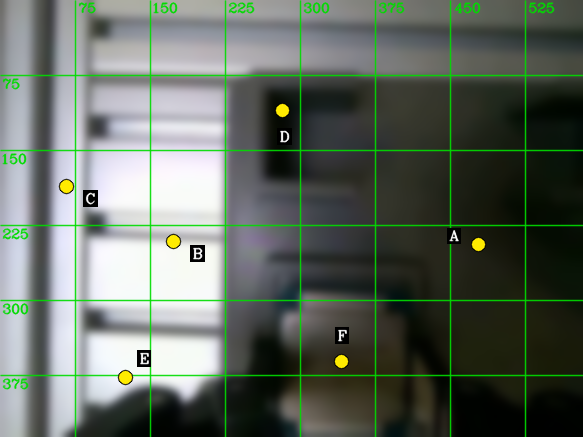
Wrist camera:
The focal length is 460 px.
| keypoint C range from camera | 188 millimetres |
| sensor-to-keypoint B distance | 187 millimetres |
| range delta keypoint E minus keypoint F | 36 millimetres |
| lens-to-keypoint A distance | 175 millimetres |
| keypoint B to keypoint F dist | 83 millimetres |
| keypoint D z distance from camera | 169 millimetres |
